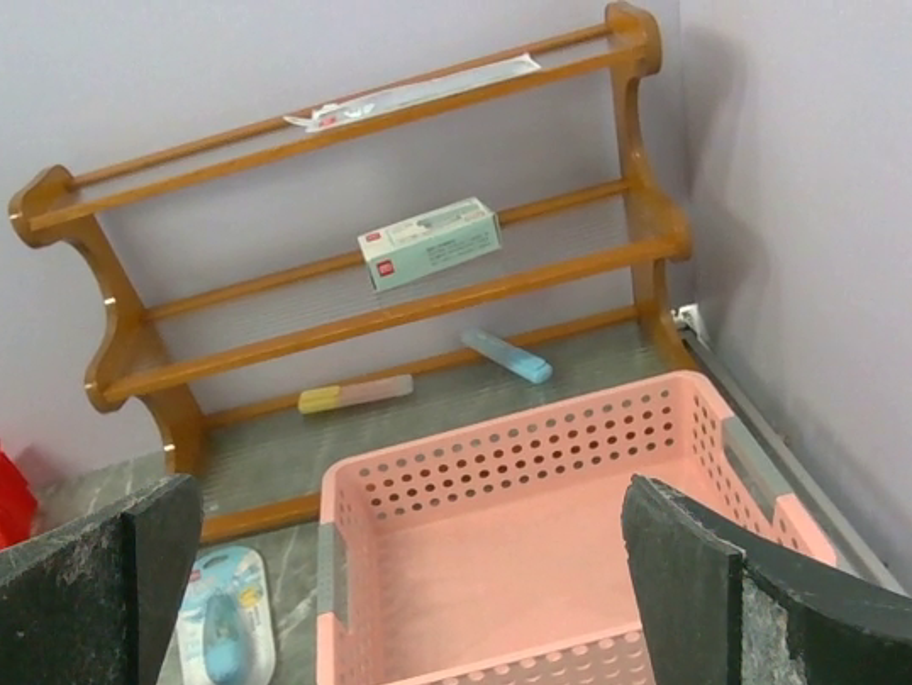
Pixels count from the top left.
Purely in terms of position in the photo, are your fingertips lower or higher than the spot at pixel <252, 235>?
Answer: lower
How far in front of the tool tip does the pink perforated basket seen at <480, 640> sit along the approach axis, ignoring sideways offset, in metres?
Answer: 0.120 m
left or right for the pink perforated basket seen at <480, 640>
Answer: right
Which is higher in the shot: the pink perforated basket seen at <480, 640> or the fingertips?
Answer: the fingertips
